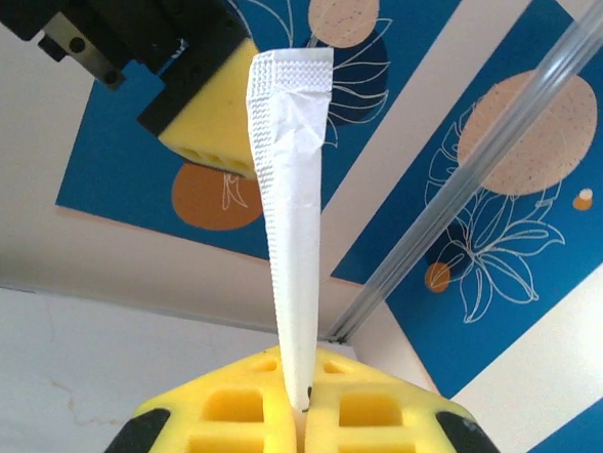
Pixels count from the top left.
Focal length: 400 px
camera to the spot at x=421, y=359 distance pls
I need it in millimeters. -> Somewhere near 779 mm.
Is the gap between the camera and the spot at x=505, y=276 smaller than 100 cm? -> Yes
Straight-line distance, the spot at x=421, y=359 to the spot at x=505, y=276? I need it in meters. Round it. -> Looks like 0.23 m.
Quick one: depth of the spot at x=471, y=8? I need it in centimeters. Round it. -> Its depth is about 60 cm.
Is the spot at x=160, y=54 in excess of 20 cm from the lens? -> No
